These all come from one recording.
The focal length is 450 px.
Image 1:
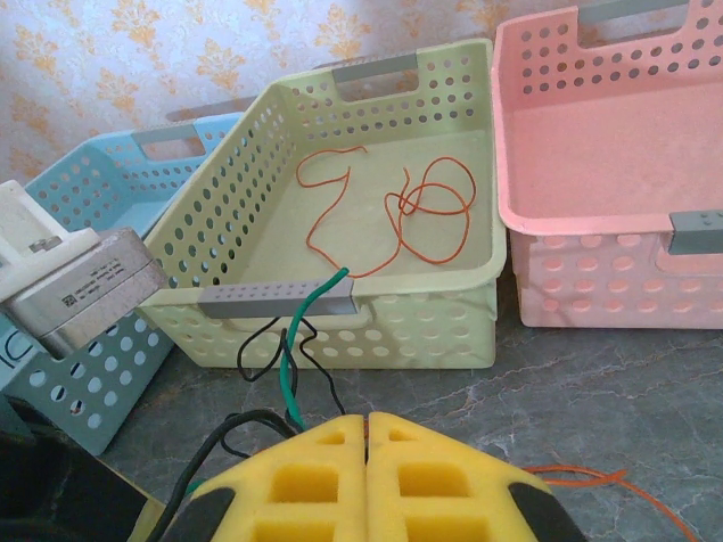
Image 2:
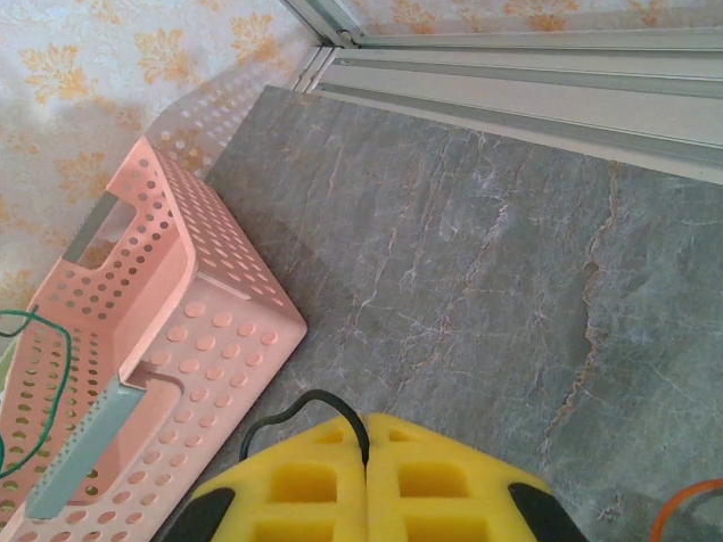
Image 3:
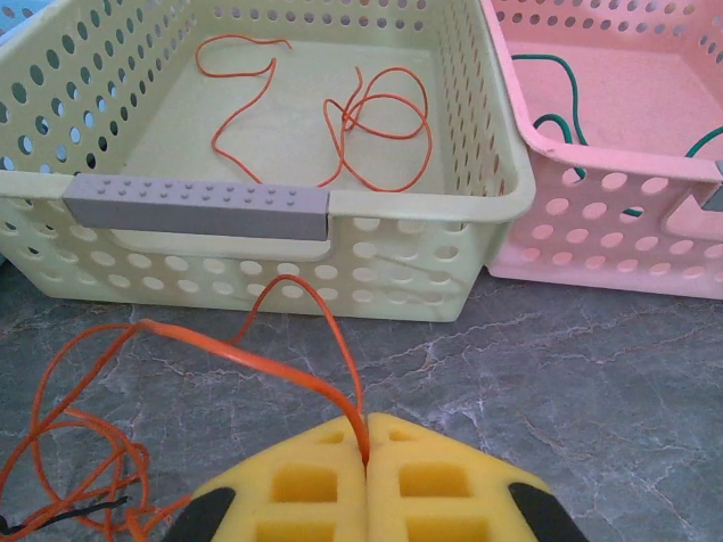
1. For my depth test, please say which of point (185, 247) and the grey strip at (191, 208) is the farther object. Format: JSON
{"result": "point (185, 247)"}
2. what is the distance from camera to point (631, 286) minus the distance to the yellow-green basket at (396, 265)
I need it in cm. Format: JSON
{"result_cm": 4.5}
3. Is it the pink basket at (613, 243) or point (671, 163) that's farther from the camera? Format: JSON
{"result": "pink basket at (613, 243)"}
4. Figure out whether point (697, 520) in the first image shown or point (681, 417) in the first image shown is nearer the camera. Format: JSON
{"result": "point (697, 520) in the first image shown"}
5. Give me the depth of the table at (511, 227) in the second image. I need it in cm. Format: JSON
{"result_cm": 19.6}
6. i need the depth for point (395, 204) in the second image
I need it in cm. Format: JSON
{"result_cm": 25.6}
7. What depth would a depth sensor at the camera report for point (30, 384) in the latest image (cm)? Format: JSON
{"result_cm": 18.4}
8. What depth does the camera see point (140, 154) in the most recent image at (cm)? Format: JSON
{"result_cm": 26.8}
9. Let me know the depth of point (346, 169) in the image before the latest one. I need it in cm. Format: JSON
{"result_cm": 30.6}
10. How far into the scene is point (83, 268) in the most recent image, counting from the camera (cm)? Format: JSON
{"result_cm": 17.9}
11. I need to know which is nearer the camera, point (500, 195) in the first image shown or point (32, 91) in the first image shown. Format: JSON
{"result": "point (500, 195) in the first image shown"}
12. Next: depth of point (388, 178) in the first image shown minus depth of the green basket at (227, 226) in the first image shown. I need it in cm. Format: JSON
{"result_cm": 5.3}
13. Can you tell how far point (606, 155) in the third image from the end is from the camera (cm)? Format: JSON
{"result_cm": 33.9}
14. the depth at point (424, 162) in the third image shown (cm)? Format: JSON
{"result_cm": 24.6}
